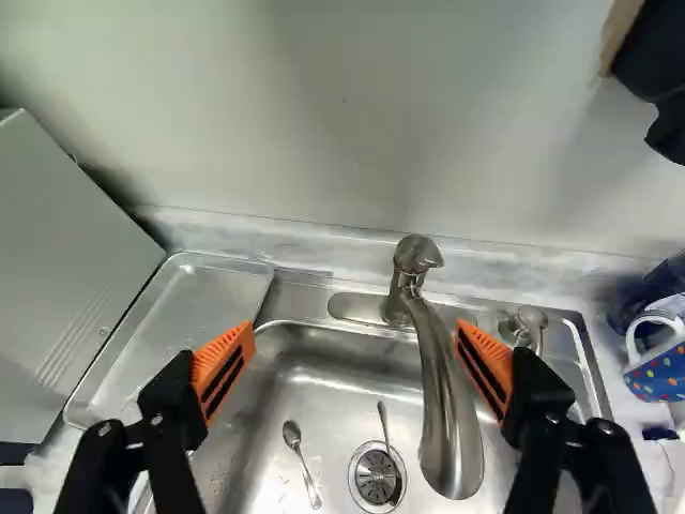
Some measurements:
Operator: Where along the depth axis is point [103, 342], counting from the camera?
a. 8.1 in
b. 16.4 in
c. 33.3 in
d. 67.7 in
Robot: b. 16.4 in
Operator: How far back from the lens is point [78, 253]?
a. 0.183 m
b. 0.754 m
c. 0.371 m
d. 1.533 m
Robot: c. 0.371 m
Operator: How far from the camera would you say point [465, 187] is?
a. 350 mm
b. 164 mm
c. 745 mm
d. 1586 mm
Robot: a. 350 mm
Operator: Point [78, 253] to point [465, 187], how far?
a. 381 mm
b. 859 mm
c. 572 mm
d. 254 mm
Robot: c. 572 mm
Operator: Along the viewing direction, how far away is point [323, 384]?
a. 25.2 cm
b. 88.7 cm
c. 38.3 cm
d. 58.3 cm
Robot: d. 58.3 cm
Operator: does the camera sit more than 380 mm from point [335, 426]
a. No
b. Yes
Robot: b. Yes
